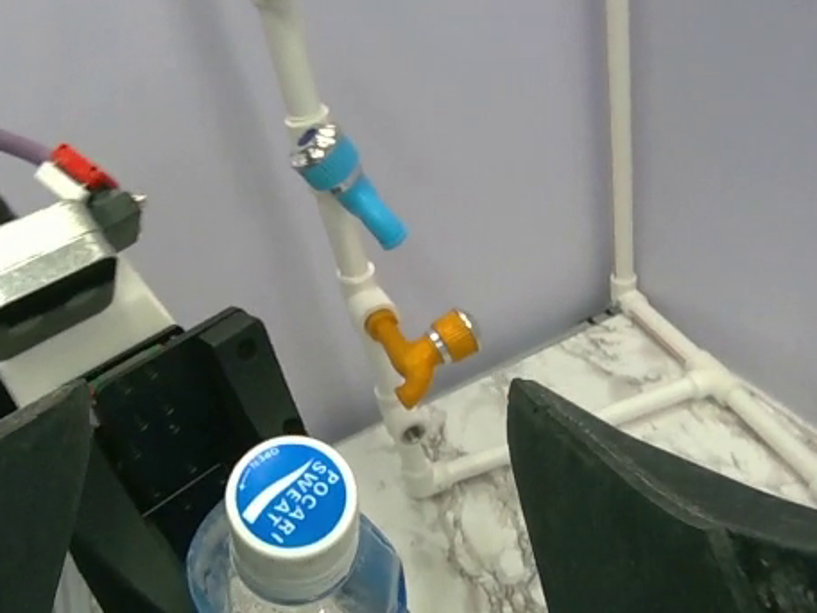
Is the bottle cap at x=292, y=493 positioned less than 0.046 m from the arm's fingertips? yes
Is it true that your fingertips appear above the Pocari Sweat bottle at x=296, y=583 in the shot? Yes.
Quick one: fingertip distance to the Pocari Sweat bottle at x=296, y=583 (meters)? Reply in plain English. Measured from the fingertips, the Pocari Sweat bottle at x=296, y=583 is 0.043 m away.
